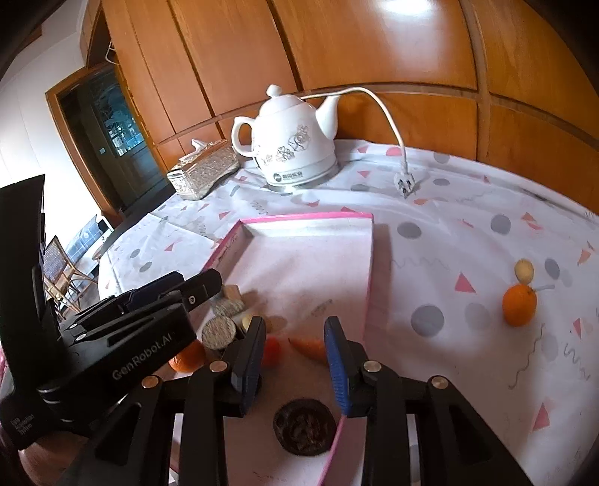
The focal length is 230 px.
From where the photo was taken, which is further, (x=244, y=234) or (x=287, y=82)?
(x=287, y=82)

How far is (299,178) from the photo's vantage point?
386 mm

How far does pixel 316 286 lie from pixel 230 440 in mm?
167

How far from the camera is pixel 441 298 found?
180 millimetres

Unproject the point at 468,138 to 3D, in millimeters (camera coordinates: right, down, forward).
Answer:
(307, -216, 274)

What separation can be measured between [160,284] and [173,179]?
0.481 meters

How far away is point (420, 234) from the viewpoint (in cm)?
23.7

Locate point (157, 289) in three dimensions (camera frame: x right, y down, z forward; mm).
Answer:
(-106, 22, 157)

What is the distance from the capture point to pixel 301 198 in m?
0.359

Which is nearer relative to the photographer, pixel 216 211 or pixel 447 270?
pixel 447 270

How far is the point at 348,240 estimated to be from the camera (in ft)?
0.860

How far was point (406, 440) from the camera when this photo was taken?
1.65 inches

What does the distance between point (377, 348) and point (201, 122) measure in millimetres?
898

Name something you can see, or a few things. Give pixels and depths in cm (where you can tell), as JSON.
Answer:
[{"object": "cloth", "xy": [449, 239], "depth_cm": 22.1}, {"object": "small pale fruit", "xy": [524, 271]}, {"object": "carrot", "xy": [309, 346], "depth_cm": 17.4}, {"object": "red tomato", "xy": [271, 350], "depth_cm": 18.0}]

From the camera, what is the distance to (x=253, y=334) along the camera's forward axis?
100mm

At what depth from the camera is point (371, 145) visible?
1.263 feet

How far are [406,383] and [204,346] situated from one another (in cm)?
17.7

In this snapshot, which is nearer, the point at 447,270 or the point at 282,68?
the point at 447,270
